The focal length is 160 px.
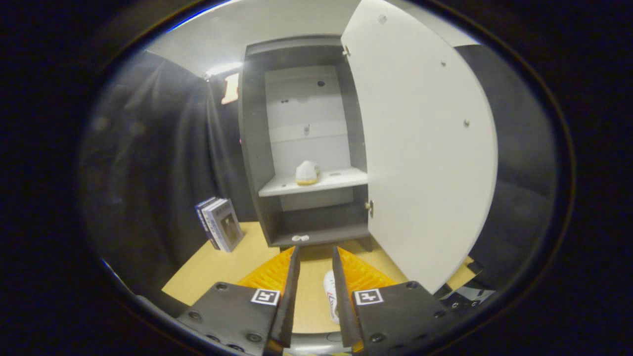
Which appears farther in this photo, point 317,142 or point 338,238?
point 317,142

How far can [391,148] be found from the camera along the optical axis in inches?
12.09

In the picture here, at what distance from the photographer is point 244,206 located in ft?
3.00

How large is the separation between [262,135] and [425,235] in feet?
1.98

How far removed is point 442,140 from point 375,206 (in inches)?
11.76

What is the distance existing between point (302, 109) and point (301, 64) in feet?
0.92

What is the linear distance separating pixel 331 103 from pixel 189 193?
925mm

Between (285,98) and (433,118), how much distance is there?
64.5cm

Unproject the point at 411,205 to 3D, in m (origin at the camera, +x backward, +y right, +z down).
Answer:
(-0.271, 0.170, 0.045)

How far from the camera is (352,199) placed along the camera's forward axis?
0.75 metres

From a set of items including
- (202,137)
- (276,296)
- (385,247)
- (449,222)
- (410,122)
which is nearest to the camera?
(276,296)

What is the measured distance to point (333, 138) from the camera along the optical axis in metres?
0.68

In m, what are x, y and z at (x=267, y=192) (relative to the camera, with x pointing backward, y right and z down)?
(-0.439, -0.150, 0.026)

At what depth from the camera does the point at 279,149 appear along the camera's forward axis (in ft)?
2.22

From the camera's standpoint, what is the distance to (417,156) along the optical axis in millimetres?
233

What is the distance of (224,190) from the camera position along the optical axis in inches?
35.62

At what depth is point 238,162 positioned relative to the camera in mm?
878

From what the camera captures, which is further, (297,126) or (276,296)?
(297,126)

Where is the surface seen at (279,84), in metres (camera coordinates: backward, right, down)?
(-0.595, -0.193, -0.527)

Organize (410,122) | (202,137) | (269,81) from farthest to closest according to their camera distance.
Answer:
(202,137) > (269,81) > (410,122)

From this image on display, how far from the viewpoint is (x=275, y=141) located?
666 mm

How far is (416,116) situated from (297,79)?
0.64 m

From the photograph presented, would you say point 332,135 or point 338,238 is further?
point 332,135
